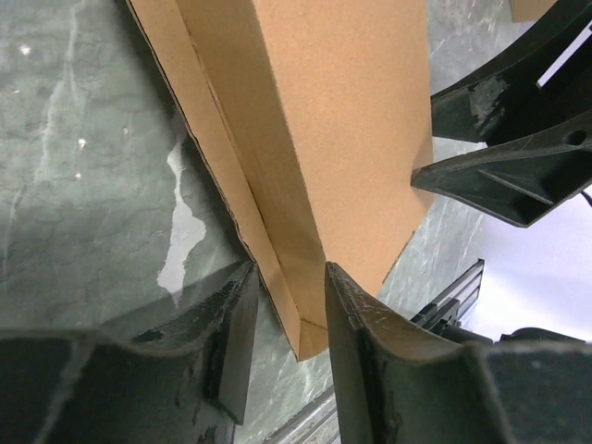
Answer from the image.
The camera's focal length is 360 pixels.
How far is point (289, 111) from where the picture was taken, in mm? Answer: 123 mm
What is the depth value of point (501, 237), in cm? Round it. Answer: 64 cm
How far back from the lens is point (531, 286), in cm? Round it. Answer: 62 cm
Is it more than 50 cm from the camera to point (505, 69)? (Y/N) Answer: N
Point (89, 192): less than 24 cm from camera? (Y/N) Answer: Y
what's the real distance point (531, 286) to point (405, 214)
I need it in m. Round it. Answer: 0.54 m
